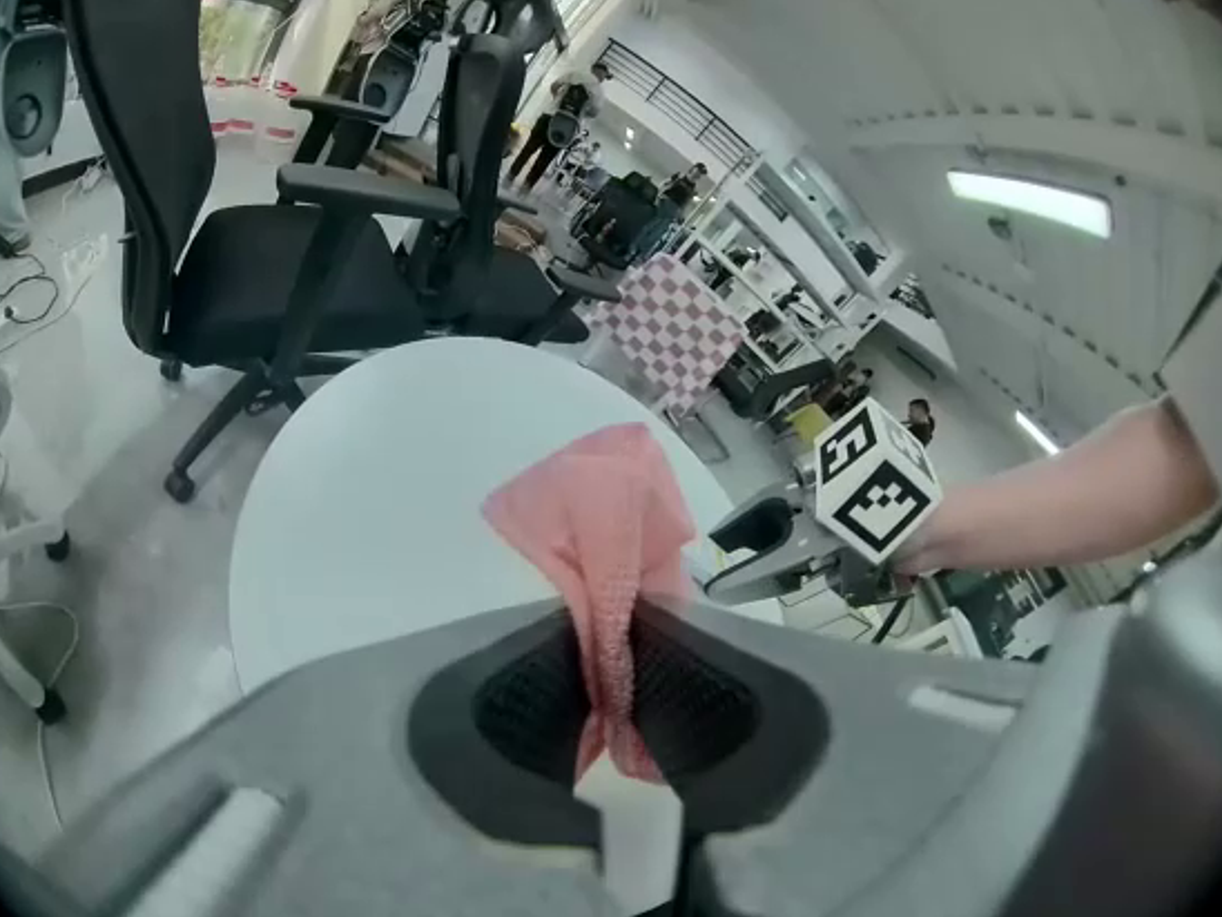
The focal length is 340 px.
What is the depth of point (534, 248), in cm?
301.8
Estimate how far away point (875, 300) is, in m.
3.090
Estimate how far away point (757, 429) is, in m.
3.568
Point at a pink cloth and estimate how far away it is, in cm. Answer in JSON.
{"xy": [596, 512], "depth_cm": 9.4}
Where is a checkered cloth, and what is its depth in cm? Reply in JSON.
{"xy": [670, 326], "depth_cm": 174.8}
